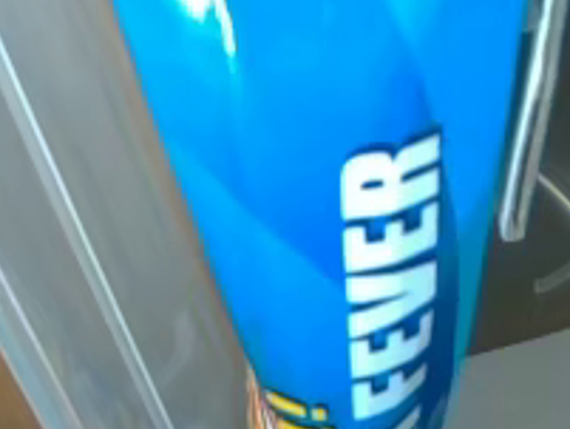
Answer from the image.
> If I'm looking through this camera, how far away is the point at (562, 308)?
That's 10.0 in.
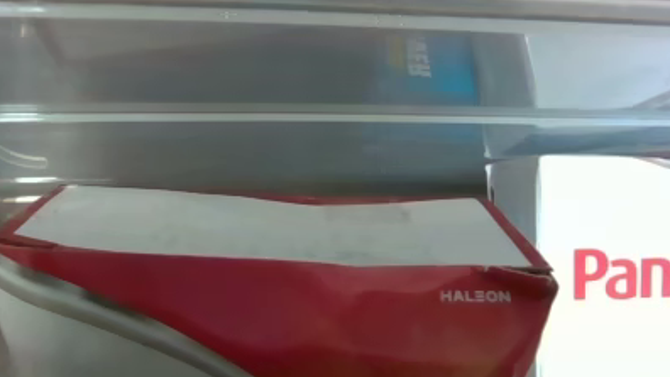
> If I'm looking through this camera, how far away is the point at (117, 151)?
That's 5.8 in.
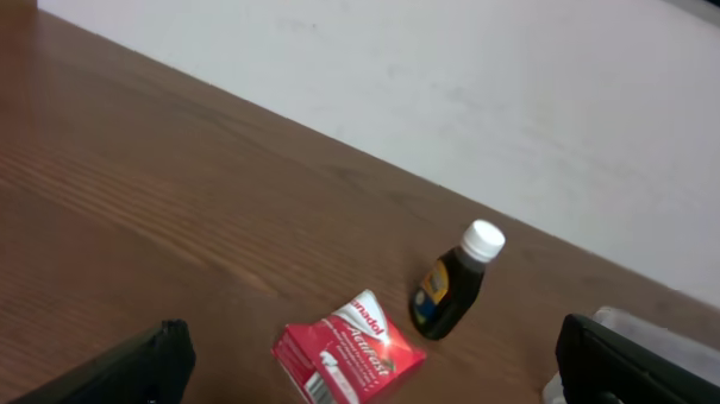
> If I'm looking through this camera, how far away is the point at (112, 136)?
That's 16.1 in.
